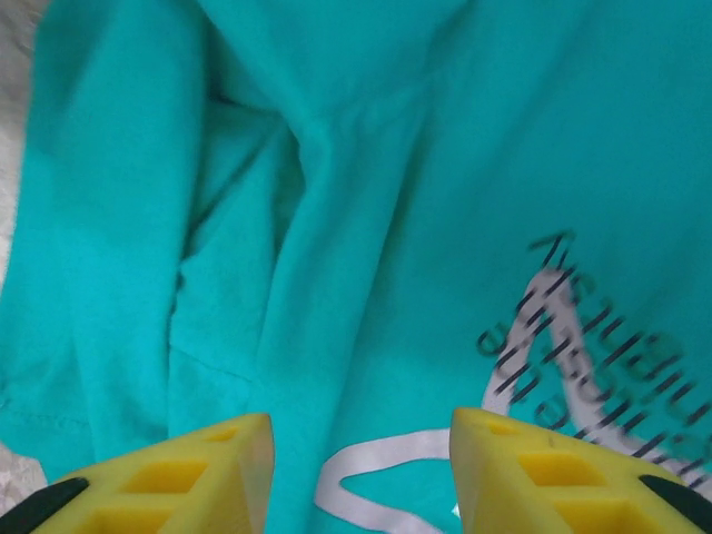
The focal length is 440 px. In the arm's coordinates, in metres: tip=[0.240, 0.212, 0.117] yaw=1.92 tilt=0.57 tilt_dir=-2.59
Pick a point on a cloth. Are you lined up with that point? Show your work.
Cloth: pixel (367, 200)
Where the gripper would land: (388, 377)
Error right in the picture ~ -0.005 m
Error up in the picture ~ 0.069 m
Picture right, in the arm's axes = (cos(yaw), sin(yaw)) = (cos(1.92), sin(1.92)) = (-0.342, 0.940)
Picture up, in the arm's axes = (-sin(yaw), cos(yaw)) = (-0.940, -0.342)
Move = error right * picture right + error up * picture up = -0.005 * (-0.342, 0.940) + 0.069 * (-0.940, -0.342) = (-0.063, -0.028) m
New position = tip + move = (0.240, 0.212) + (-0.063, -0.028) = (0.177, 0.184) m
Distance to move = sqrt((-0.063)**2 + (-0.028)**2) = 0.069 m
Lined up (within 0.02 m)? 0.069 >= 0.02, so no
